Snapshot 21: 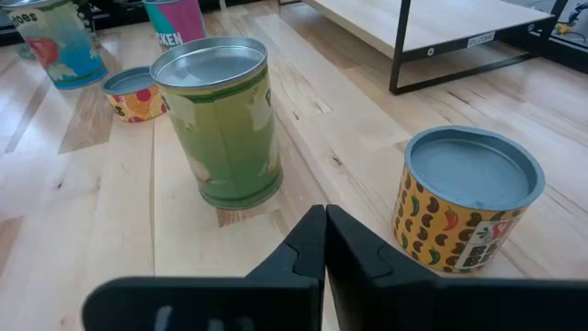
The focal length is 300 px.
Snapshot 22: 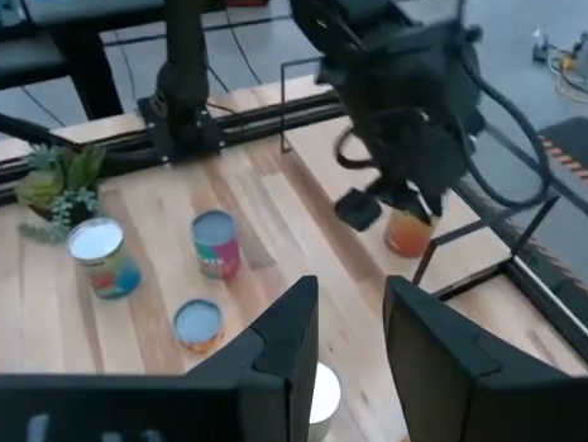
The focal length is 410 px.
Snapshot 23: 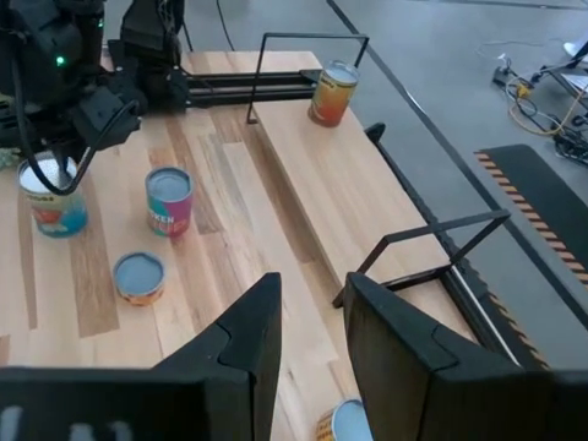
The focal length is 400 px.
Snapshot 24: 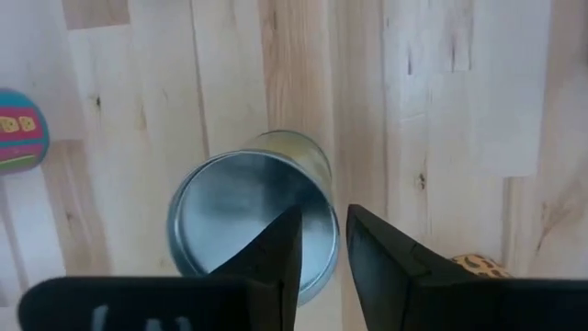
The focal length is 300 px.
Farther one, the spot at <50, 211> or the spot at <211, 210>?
spot at <50, 211>

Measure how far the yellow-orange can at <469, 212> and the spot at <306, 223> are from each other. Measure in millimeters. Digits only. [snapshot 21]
89

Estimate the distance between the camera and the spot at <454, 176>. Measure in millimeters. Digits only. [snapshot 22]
383

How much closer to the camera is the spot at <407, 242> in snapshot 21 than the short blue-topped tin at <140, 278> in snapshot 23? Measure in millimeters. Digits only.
332

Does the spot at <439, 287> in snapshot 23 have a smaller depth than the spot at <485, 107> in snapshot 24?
No.

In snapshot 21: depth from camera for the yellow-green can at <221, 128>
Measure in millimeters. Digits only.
170

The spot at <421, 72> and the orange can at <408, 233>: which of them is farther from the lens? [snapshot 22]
orange can at <408, 233>

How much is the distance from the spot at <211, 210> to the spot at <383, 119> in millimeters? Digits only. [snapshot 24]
132

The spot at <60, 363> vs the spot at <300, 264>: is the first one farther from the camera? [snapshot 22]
No.

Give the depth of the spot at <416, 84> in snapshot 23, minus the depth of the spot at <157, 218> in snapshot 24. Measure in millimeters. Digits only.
2551

